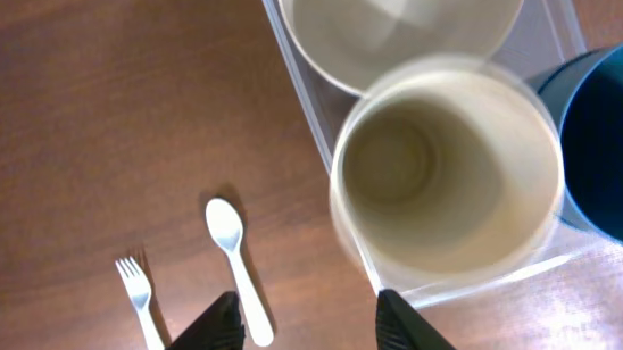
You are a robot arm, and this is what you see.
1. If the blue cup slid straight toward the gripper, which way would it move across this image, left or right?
left
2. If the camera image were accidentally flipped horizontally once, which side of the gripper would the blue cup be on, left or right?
left
